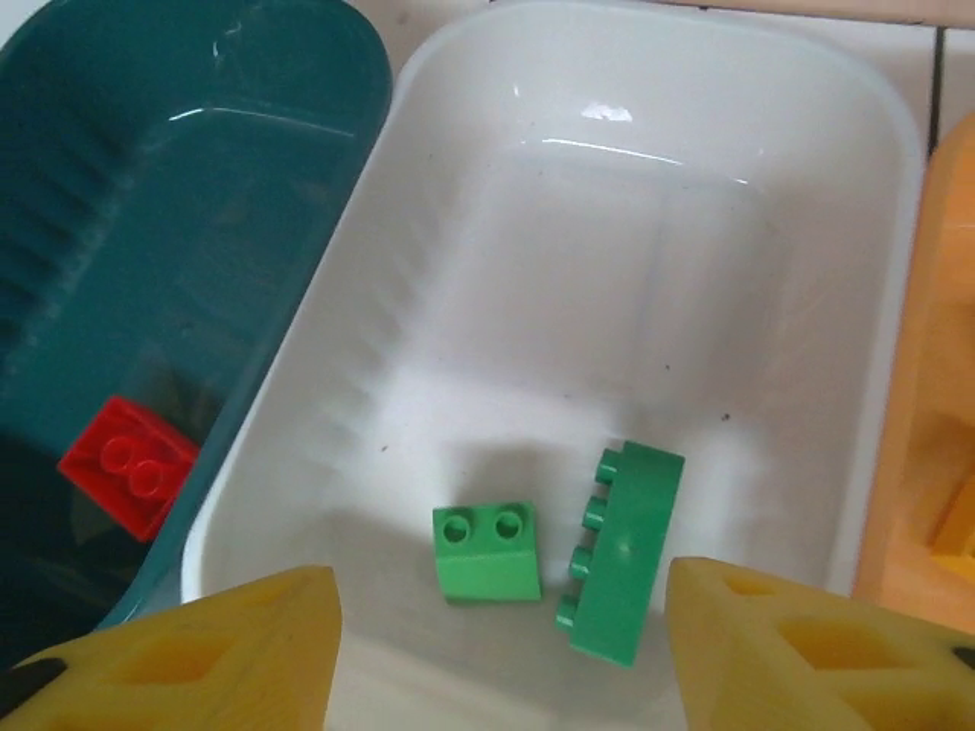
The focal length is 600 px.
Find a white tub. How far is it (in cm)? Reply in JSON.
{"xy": [457, 229], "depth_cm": 24.9}
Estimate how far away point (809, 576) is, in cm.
14.8
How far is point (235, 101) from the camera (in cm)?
27.4
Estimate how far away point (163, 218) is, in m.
0.273
